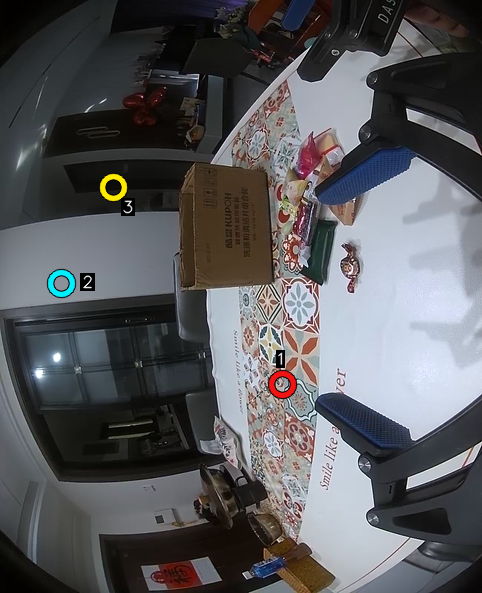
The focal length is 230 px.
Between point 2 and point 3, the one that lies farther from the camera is point 3.
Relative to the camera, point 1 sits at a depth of 440 mm.
